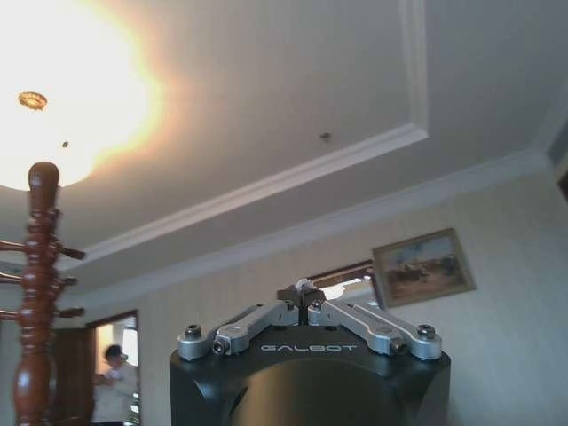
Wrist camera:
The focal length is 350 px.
Ranking the point at column 149, row 335 and the point at column 404, row 67 by depth, the farther comes out as the point at column 149, row 335.
The z-distance from the camera to the point at column 372, row 27 is 1.83 m.
The point at column 475, row 118 sits 2.62 m from the camera.
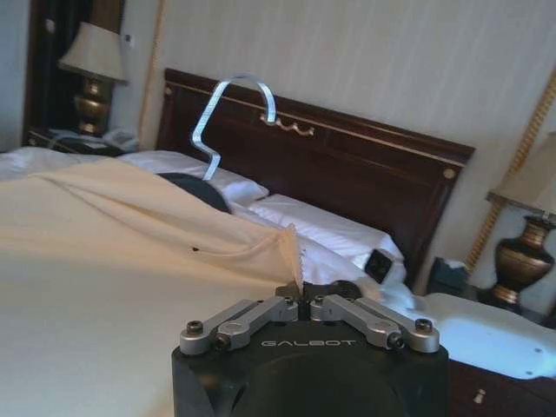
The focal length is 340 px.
Ranking the point at column 302, row 202 and the point at column 205, row 26 by depth, the farther comes out as the point at column 205, row 26.
The z-distance from the camera to the point at column 405, row 54 is 1.72 m.
The point at column 420, row 110 sits 1.73 m from the camera.
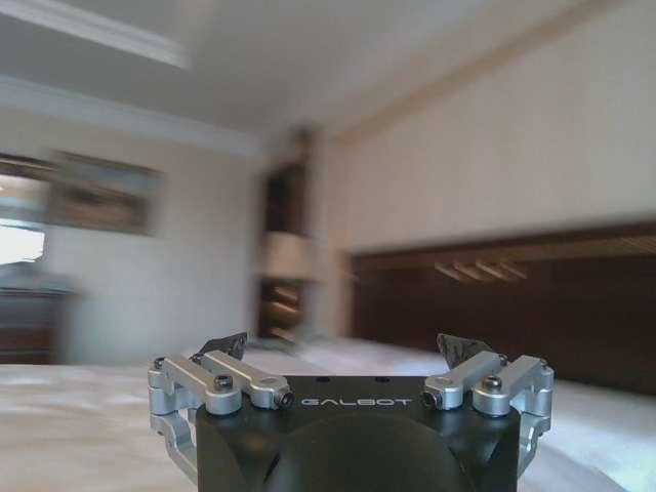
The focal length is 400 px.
Ranking the point at column 259, row 149 and the point at column 542, row 104 by depth, the farther comes out as the point at column 259, row 149.
The z-distance from the camera to the point at column 164, row 206 is 3.68 m.
The point at column 271, row 191 sits 3.94 m from the camera.
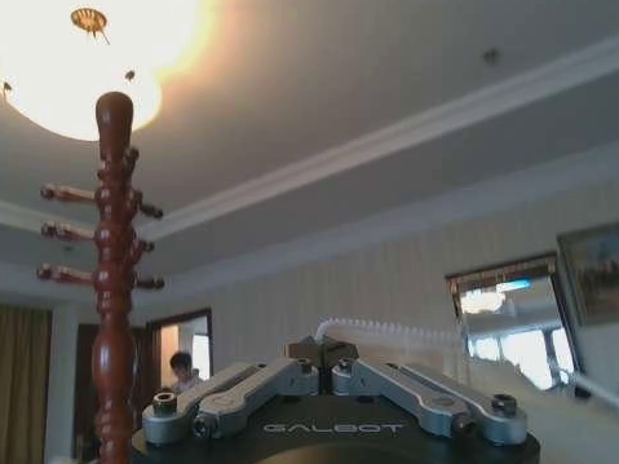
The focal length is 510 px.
Ranking the point at column 18, row 400 and the point at column 371, row 83 by depth, the farther comes out as the point at column 18, row 400.
The z-distance from the camera to the point at column 539, row 124 is 2.99 m.
The point at column 215, row 141 sits 3.05 m from the camera.
